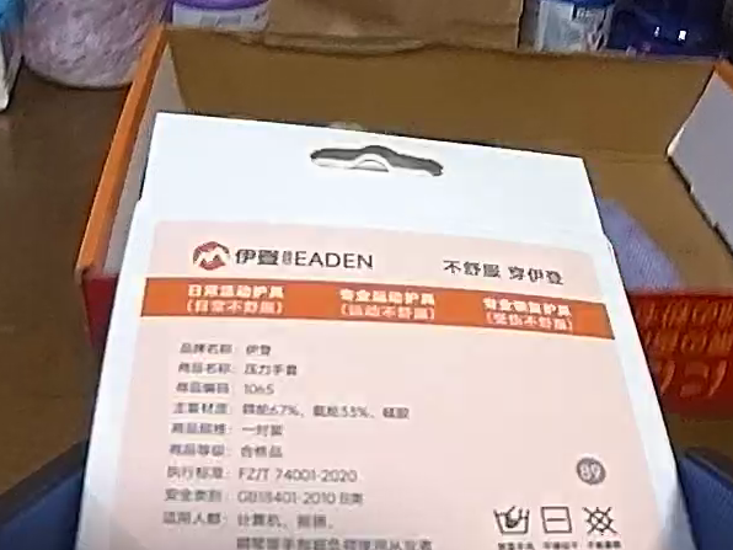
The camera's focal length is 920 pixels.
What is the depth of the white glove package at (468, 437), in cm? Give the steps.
Real span ≈ 9.2 cm
Opposite edges: (97, 393), (676, 462)
Span in pixels = √((676 - 97)² + (462 - 393)²) = 583 px
Distance = focal length · real span / span in pixels = 920 · 9.2 / 583 = 14.5 cm
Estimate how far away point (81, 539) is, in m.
0.115
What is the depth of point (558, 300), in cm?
16.3
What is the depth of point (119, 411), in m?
0.132
